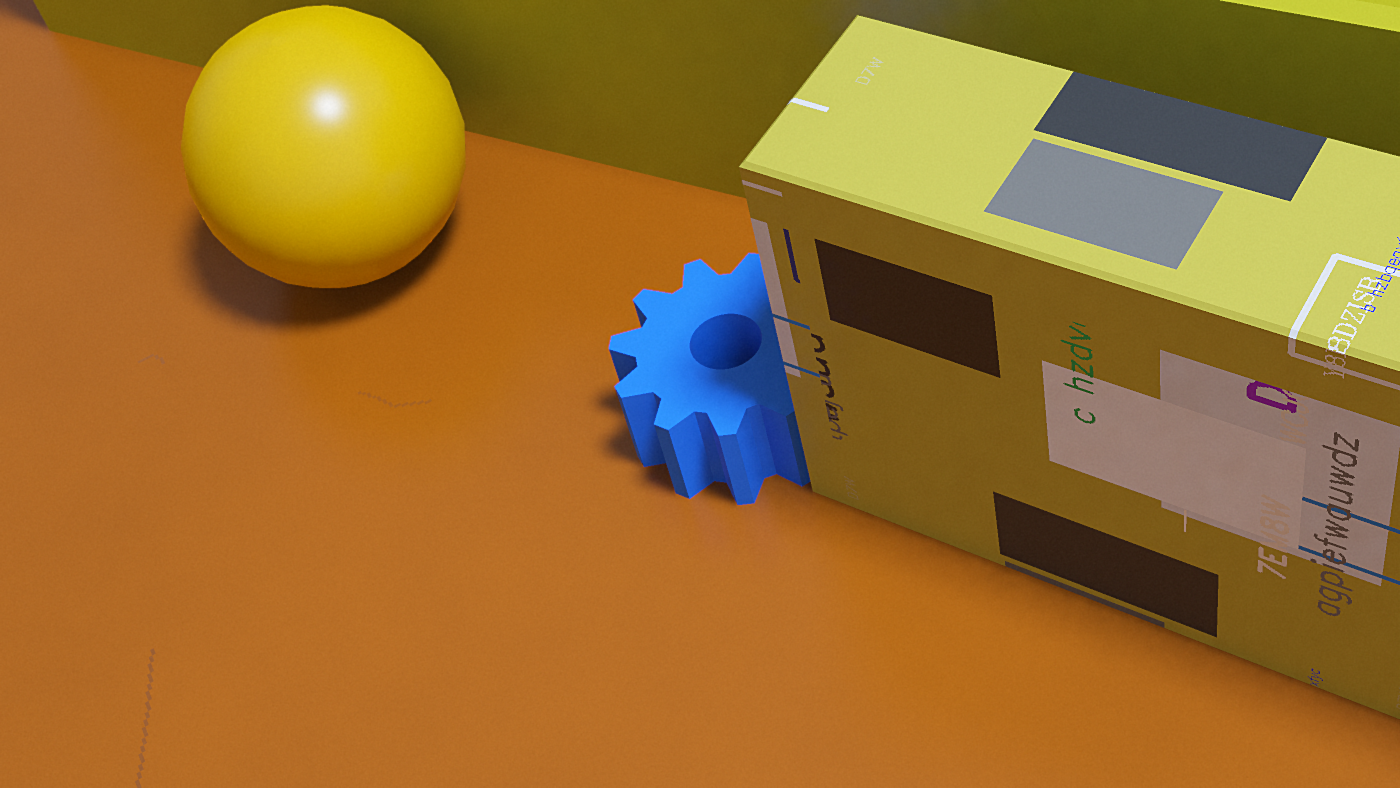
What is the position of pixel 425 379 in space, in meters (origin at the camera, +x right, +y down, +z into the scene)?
(-0.055, -0.003, 0.406)

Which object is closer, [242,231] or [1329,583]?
[1329,583]

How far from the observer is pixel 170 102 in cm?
47.7

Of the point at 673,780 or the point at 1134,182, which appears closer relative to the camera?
the point at 1134,182

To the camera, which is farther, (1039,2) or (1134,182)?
(1039,2)

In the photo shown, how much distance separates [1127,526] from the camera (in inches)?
12.68

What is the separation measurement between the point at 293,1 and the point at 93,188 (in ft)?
0.213

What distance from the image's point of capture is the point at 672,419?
36.0 cm

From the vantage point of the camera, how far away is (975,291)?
0.298 meters

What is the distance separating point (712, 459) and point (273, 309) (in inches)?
4.38

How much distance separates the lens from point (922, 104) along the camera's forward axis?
30.8cm

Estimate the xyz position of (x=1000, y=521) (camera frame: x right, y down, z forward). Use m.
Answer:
(0.051, 0.021, 0.342)

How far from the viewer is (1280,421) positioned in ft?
0.925

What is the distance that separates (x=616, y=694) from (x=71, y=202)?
0.193 m

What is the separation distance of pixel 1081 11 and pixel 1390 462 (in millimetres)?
102

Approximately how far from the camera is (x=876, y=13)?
36.3cm

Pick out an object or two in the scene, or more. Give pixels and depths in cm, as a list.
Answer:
- ball (323, 147): 38.4 cm

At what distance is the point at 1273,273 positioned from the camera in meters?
0.274
